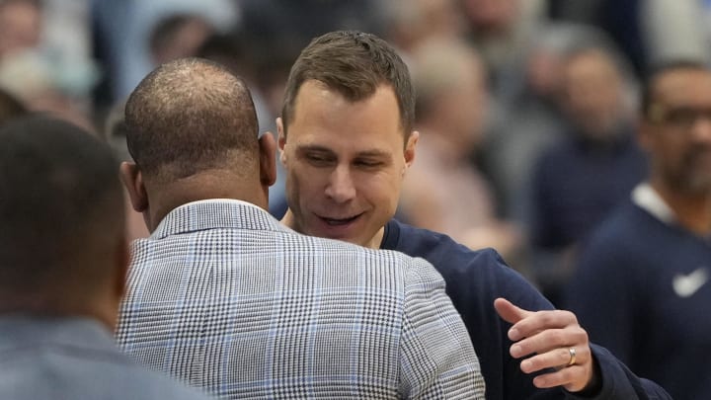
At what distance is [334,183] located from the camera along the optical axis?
7.46m

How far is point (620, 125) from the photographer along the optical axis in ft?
54.2

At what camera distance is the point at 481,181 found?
15937mm

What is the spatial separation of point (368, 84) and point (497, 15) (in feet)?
36.4

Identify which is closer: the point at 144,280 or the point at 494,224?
the point at 144,280

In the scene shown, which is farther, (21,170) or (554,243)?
(554,243)

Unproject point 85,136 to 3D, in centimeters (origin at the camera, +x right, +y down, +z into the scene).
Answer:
(-40, -9, 459)

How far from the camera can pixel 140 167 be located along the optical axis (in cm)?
655

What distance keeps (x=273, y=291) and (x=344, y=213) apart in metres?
1.47

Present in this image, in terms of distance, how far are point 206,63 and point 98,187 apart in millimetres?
2412

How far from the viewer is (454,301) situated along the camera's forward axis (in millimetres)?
7266

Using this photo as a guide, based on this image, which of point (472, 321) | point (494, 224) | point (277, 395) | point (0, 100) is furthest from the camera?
point (494, 224)

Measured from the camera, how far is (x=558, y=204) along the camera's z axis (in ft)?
52.4

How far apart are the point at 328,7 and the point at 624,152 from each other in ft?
7.82

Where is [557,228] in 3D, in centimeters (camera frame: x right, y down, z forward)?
(105, 15, 1593)

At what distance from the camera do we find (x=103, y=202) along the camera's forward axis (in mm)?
4520

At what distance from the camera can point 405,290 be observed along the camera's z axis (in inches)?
239

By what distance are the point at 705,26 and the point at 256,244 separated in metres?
13.9

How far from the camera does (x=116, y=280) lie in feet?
15.1

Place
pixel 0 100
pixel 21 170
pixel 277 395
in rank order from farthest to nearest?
1. pixel 0 100
2. pixel 277 395
3. pixel 21 170

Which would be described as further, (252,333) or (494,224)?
(494,224)

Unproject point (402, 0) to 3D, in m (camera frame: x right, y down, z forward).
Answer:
(0.28, -1.19, 18.23)

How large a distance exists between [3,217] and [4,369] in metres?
0.29
